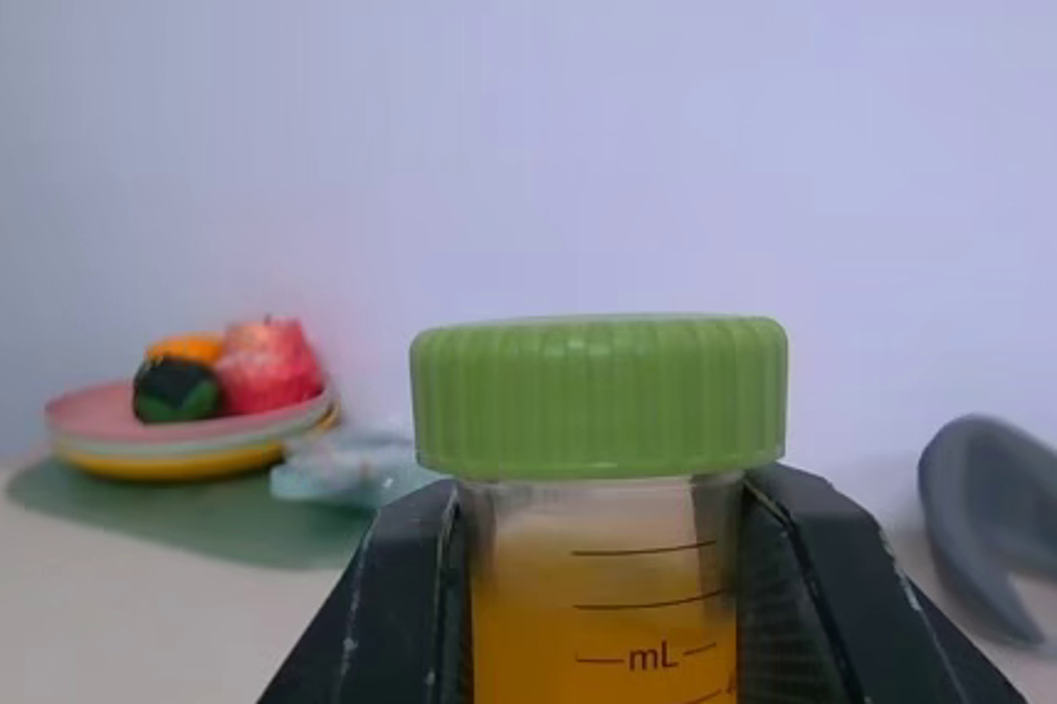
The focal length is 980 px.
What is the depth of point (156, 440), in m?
0.632
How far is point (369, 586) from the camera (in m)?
0.076
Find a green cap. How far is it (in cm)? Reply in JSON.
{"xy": [556, 398], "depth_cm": 8.0}
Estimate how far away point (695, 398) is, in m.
0.080
